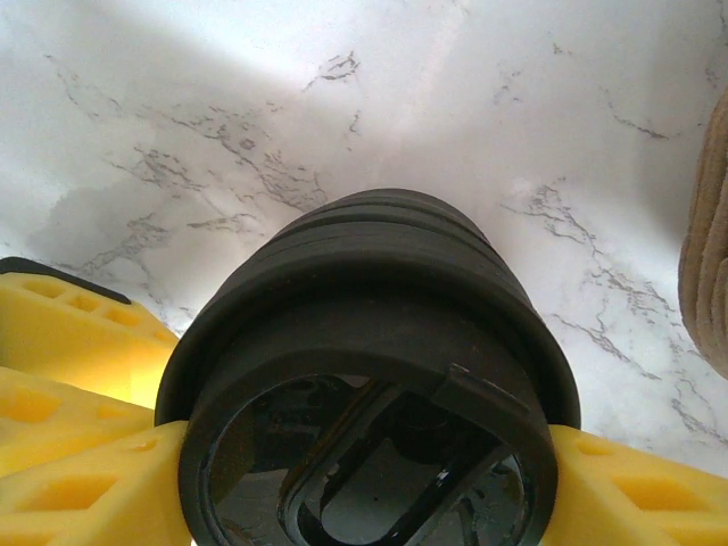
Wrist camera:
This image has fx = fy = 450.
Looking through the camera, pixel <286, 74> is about 16.1 cm away.
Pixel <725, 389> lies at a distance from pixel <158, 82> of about 24.2 cm.
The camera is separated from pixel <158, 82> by 16.8 cm.
